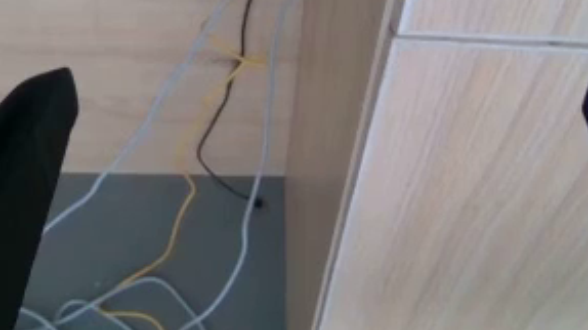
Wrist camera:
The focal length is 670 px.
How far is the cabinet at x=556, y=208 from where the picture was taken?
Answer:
Roughly 19.6 inches.
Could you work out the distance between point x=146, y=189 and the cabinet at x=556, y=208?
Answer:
Roughly 36.7 inches.
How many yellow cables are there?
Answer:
There appears to be one yellow cable.
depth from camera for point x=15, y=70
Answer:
Roughly 43.6 inches.
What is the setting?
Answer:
It looks like the space beside a light wood-grain cabinet or desk, with a grey floor below.
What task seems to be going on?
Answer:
No clear task is visible; the gripper isn't holding anything in view and is near some loose cables.
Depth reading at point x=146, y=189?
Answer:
Roughly 51.4 inches.
